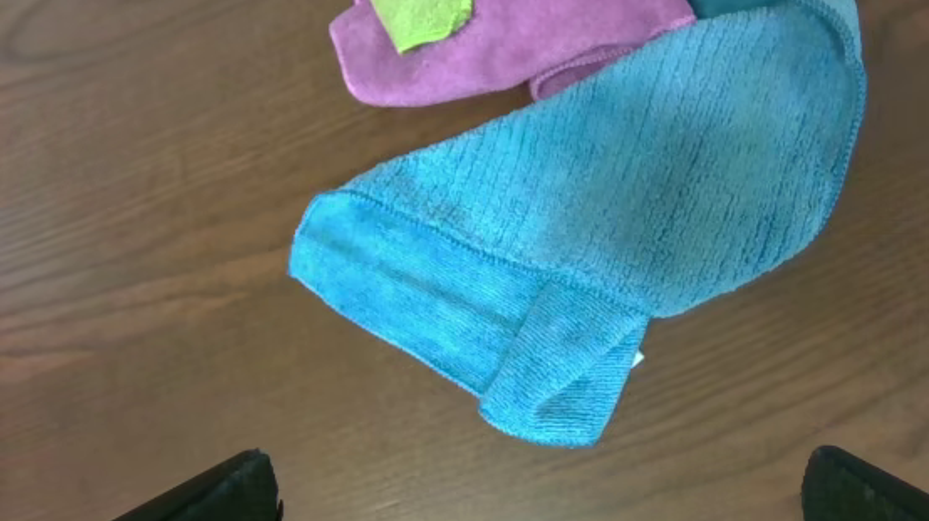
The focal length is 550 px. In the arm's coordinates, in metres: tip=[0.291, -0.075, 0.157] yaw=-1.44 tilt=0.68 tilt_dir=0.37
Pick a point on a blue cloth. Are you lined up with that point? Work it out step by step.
Blue cloth: at (549, 230)
Where the gripper would land if lowered vertically: (599, 447)
Gap right in the image ≈ -0.022 m
Gap up in the image ≈ 0.103 m
Image right, in the arm's axes = (cos(yaw), sin(yaw)) = (cos(-1.44), sin(-1.44)) = (0.130, -0.991)
Image up, in the arm's axes = (-sin(yaw), cos(yaw)) = (0.991, 0.130)
Move = gap right · image right + gap up · image up = -0.022 · (0.130, -0.991) + 0.103 · (0.991, 0.130) = (0.099, 0.035) m
New position = tip + move = (0.291, -0.075) + (0.099, 0.035) = (0.390, -0.040) m
Length of the move = √(0.099² + 0.035²) = 0.105 m
Lined up (within 0.02 m)? 0.105 ≥ 0.02, so no
